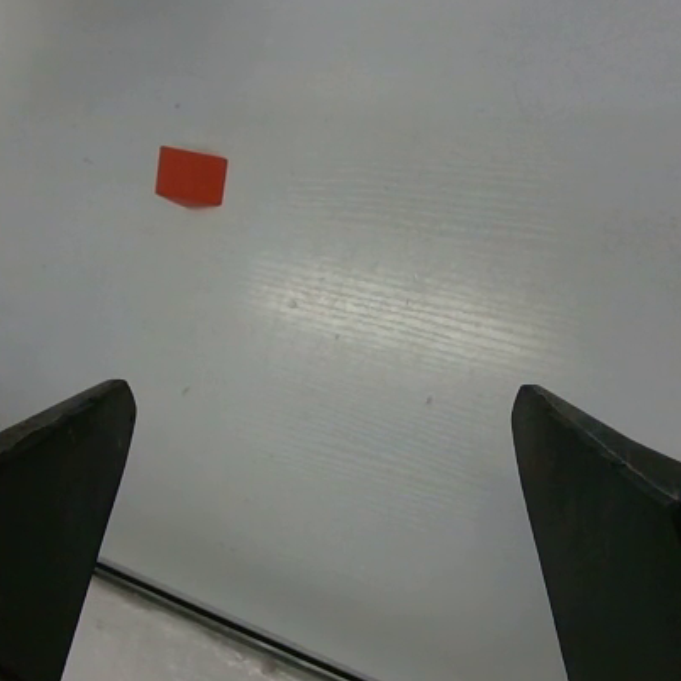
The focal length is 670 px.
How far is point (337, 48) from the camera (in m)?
0.37
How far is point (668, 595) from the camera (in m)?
0.08
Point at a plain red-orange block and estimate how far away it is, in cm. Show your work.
Pixel: (188, 175)
Edges: (158, 173), (224, 183)
Span in the image = √((224 − 158)² + (183 − 173)²) = 67 px
Physical span ≈ 3.7 cm
Distance = focal length × physical span / span in the image = 670 × 3.7 / 67 = 37.0 cm
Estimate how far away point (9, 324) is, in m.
0.45
